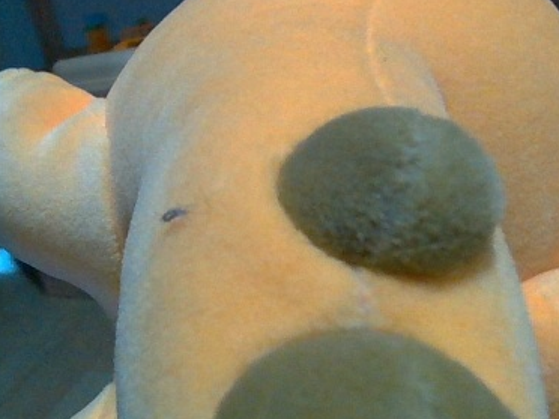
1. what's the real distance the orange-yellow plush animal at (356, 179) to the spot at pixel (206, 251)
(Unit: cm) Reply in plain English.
In the real scene, the orange-yellow plush animal at (356, 179) and the spot at pixel (206, 251) are separated by 1.8 centimeters, point to point.
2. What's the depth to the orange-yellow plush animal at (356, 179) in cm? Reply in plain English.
The camera sees the orange-yellow plush animal at (356, 179) at a depth of 6.2 centimeters.
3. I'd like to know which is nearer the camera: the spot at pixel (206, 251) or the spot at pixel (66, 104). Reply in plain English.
In the comparison between the spot at pixel (206, 251) and the spot at pixel (66, 104), the closer to the camera is the spot at pixel (206, 251).
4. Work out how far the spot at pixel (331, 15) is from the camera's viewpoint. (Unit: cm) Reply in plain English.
From the lens, the spot at pixel (331, 15) is about 9.6 centimeters away.
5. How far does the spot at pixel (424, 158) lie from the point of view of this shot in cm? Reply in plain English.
From the viewpoint of this photo, the spot at pixel (424, 158) is 6.1 centimeters away.
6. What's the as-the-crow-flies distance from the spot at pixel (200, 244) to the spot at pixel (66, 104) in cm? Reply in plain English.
The distance from the spot at pixel (200, 244) to the spot at pixel (66, 104) is 8.2 centimeters.
